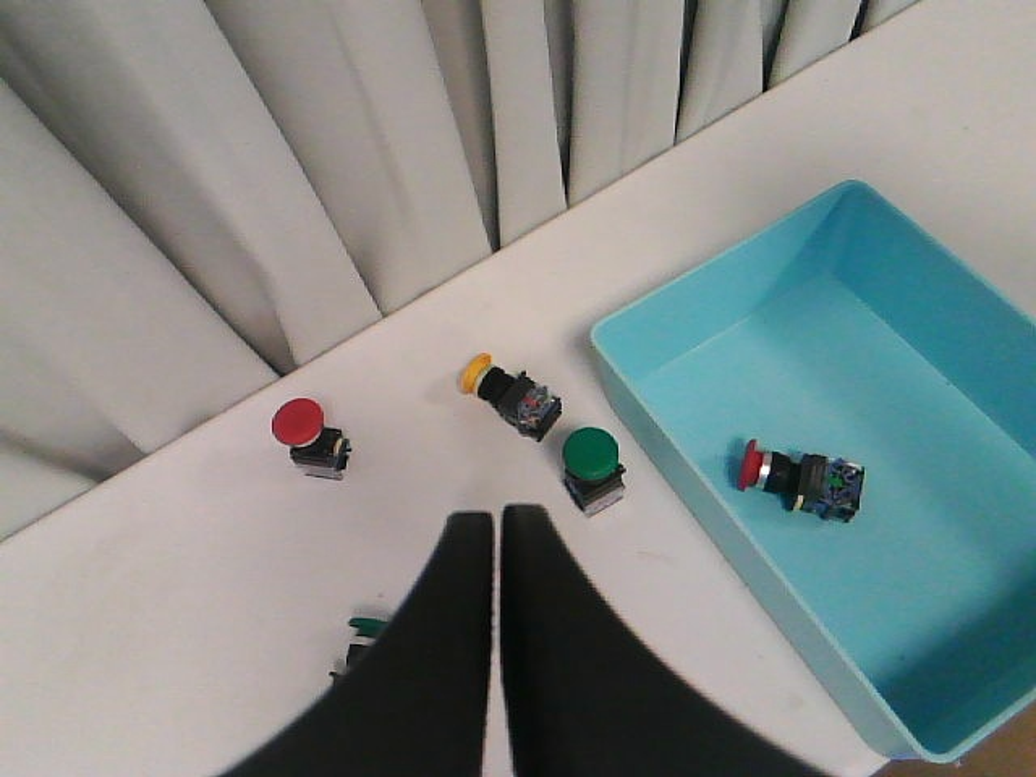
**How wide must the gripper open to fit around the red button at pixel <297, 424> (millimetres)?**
37

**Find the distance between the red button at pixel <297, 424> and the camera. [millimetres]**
576

